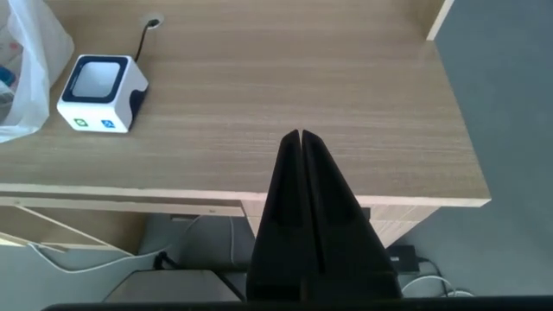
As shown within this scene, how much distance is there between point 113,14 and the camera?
654mm

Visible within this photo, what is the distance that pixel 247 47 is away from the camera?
569 millimetres

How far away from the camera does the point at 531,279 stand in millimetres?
1009

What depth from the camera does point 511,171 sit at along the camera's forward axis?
1.240m

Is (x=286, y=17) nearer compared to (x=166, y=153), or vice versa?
(x=166, y=153)

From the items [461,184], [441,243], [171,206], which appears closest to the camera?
[461,184]

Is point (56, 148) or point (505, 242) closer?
point (56, 148)

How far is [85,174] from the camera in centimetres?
42.4

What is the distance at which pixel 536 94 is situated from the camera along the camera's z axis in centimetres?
146.9

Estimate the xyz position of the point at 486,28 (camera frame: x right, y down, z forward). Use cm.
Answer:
(132.9, -78.7, 176.1)

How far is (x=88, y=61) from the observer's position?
45.8cm

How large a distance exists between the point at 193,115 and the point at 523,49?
2.056m

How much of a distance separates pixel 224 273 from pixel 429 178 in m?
0.821

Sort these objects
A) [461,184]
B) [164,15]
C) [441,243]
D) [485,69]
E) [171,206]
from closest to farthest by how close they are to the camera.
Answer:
[461,184] < [171,206] < [164,15] < [441,243] < [485,69]

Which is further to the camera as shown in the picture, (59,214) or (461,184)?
(59,214)

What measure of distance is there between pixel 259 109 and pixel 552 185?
4.688 ft

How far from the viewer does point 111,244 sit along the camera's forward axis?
0.925 meters

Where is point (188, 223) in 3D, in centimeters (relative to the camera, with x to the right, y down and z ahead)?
(-33.4, 26.8, 110.5)

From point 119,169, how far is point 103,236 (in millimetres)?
591

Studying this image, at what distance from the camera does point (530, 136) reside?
1.333 metres

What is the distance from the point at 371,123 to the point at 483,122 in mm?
1273

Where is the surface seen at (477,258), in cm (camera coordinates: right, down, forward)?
(75.5, 38.8, 104.7)

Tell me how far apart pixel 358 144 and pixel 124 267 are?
99.4 centimetres
